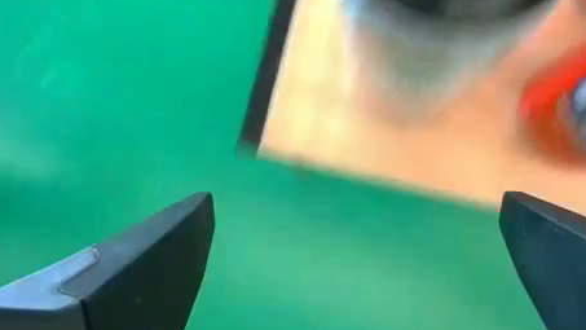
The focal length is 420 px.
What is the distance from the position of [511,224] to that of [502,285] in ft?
0.972

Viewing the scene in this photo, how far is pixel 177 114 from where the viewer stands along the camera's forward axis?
0.415 m

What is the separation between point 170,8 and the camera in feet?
1.393

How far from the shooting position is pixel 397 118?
0.232 meters

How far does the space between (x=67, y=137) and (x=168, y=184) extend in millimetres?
119

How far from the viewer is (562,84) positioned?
0.165 meters

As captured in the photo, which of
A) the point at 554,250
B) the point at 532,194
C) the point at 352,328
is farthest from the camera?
the point at 352,328

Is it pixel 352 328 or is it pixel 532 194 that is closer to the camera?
pixel 532 194

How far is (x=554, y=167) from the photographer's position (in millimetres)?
216

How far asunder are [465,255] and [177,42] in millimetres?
337

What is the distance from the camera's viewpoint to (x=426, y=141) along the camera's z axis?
229 millimetres

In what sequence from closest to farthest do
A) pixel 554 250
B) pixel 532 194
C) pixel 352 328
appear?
pixel 554 250 < pixel 532 194 < pixel 352 328

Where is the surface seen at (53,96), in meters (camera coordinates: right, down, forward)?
(-0.242, -0.070, 0.444)

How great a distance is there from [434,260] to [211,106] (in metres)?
0.249

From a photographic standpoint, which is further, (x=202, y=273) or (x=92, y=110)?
(x=92, y=110)

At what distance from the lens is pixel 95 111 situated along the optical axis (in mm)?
433

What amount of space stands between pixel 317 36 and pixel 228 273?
0.242 meters

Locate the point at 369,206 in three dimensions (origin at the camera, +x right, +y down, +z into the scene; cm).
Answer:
(6.9, 3.7, 37.7)

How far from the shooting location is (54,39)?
44.9 cm

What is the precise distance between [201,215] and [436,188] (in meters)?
0.164

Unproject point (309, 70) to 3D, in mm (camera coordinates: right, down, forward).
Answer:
(10, -55, 244)

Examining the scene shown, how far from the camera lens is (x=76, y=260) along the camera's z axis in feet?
0.239

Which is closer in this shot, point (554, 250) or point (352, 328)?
point (554, 250)
